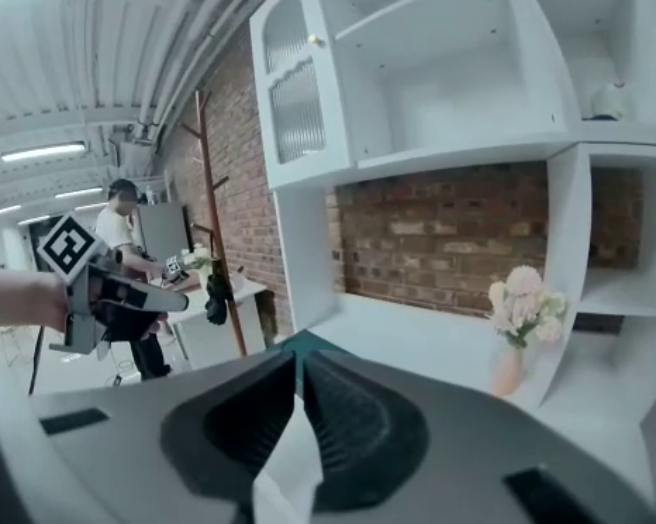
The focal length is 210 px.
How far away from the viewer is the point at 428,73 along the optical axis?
17.58 inches

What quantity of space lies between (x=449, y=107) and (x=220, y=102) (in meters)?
1.521

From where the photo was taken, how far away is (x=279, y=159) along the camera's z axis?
554 mm

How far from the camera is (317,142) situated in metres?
0.463

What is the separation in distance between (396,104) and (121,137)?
3726 mm

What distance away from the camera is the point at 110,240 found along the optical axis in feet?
2.867

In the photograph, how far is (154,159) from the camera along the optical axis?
2.807 meters

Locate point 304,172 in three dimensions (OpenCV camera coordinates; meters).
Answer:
(-0.055, -0.223, 0.502)

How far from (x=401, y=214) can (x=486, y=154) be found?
37.6 centimetres

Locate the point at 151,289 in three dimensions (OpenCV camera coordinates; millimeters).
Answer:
(-202, 35, 196)

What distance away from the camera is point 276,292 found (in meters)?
1.310

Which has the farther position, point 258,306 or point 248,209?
point 258,306

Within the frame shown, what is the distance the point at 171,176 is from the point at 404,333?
10.437 feet

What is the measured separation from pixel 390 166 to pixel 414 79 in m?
0.323

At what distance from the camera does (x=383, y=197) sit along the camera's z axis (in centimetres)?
72.8

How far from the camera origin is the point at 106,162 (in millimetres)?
2345

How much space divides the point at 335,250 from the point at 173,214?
2.083 metres

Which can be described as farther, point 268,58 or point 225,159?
point 225,159

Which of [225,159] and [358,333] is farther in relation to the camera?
[225,159]

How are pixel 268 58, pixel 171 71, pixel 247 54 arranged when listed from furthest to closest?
1. pixel 171 71
2. pixel 247 54
3. pixel 268 58

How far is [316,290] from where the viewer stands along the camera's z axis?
0.796m

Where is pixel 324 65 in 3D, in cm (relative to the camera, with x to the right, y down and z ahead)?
(0.6, -44.3, 37.4)

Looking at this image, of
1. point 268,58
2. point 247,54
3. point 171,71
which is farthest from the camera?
point 171,71
